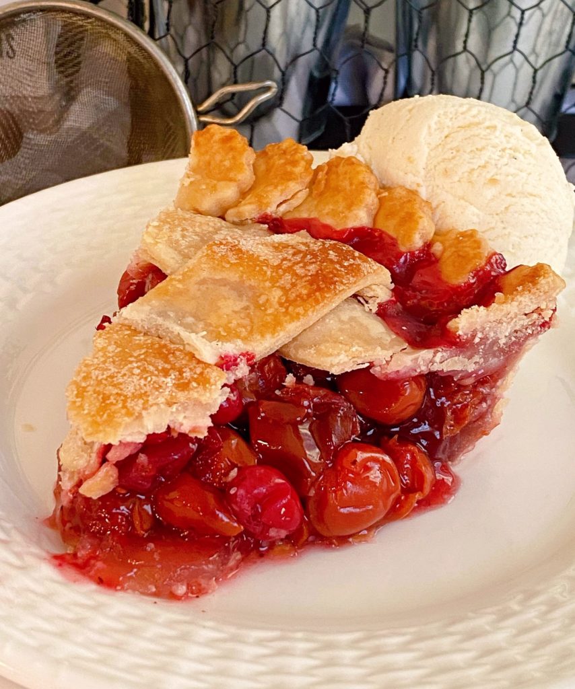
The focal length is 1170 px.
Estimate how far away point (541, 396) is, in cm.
28.5
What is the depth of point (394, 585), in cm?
23.6
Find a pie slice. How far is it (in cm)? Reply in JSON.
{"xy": [284, 371], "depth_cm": 24.5}
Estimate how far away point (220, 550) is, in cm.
23.4
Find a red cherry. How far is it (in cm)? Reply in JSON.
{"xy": [300, 432], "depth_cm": 24.1}
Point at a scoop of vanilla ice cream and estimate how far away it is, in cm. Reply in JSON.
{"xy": [475, 172], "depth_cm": 26.6}
